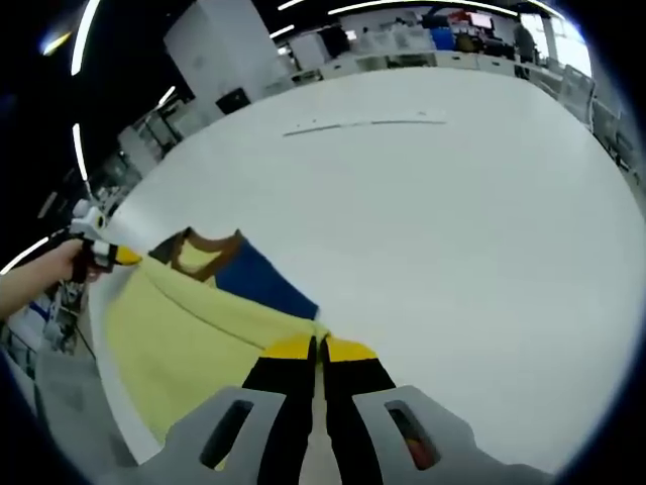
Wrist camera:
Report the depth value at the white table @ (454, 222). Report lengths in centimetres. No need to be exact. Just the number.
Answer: 14
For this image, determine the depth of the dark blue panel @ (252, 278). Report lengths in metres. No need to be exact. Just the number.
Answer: 0.17
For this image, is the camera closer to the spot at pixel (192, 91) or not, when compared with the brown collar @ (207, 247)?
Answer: nope
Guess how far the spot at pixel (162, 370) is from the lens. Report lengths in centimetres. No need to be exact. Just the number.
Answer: 13
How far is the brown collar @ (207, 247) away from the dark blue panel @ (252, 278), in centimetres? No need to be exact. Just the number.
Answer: 10
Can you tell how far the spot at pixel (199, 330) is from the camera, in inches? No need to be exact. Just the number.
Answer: 6
